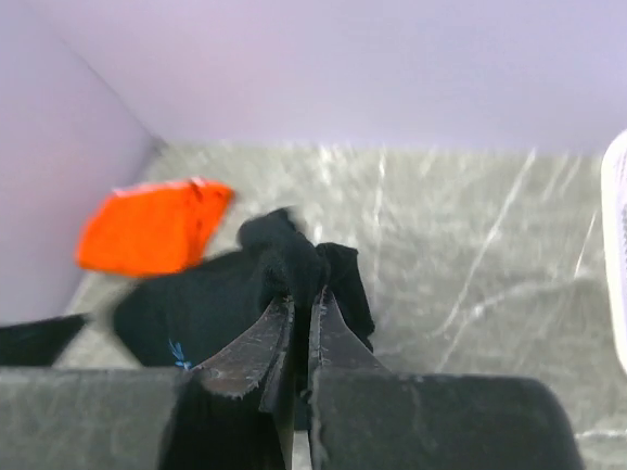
Measured from the camera, the surface at (547,199) is 0.605 m away.
The camera is separated from the surface at (540,398) by 0.032 m.
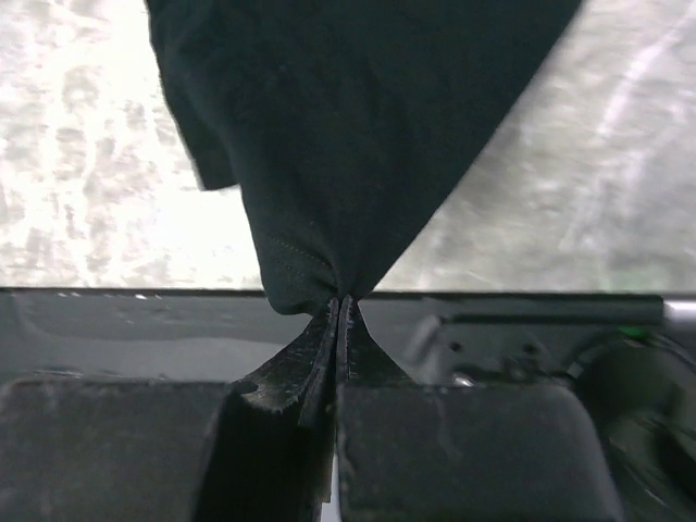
Measured from the camera, the surface at (397,438) is 0.031 m away.
The camera is separated from the surface at (8,183) by 0.281 m.
